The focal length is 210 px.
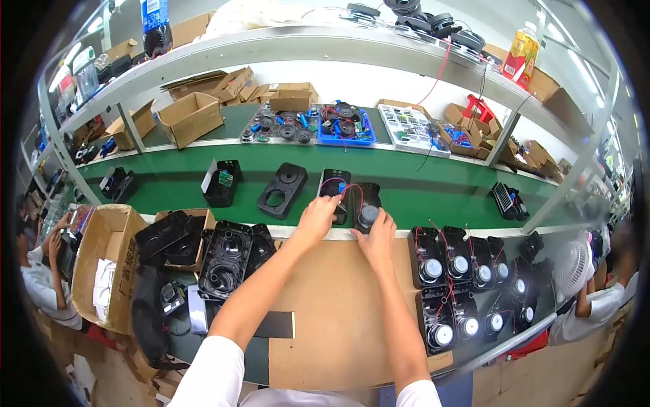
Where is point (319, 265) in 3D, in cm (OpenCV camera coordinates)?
(-2.9, 15.6, 51.3)

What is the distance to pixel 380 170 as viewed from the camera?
0.83m

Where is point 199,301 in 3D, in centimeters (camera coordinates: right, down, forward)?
(-31.5, 22.9, 37.9)

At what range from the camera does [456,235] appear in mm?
578

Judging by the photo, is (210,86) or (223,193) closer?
(223,193)

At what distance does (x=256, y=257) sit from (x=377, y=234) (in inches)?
12.79

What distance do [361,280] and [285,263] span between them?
22.6 cm

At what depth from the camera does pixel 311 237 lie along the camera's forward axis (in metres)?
0.43

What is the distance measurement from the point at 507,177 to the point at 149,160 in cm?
220.0

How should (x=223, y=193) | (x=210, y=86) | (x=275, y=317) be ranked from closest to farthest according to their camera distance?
(x=275, y=317) < (x=223, y=193) < (x=210, y=86)

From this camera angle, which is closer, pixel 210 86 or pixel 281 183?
pixel 281 183

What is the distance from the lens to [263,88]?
2.02 meters

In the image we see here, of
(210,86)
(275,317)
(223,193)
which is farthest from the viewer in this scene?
(210,86)

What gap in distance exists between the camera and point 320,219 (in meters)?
0.45

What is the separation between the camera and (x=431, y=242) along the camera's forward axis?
0.55m

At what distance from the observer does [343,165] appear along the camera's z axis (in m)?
0.80

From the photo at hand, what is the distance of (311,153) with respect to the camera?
836 millimetres

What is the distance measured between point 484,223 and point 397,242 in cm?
66.4

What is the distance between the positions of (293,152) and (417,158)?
0.55m

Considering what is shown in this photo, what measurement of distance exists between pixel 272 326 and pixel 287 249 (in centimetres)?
20.3

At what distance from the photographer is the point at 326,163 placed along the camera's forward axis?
807 mm

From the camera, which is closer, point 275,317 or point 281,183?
point 275,317

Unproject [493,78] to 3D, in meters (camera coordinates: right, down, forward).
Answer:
(0.290, -0.226, 0.232)
